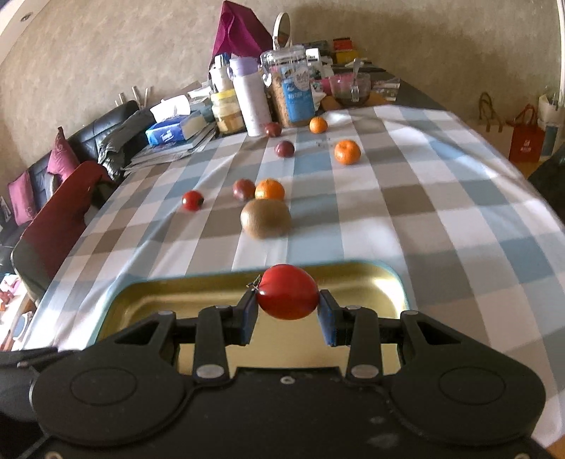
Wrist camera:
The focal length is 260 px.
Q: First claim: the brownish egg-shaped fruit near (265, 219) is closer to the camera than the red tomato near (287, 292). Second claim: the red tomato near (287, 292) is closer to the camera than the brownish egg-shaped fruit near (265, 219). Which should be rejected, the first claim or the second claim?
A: The first claim.
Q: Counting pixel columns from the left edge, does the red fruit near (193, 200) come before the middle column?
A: Yes.
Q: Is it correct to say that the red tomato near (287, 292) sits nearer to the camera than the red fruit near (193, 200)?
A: Yes.
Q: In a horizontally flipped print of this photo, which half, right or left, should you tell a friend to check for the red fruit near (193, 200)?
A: Right.
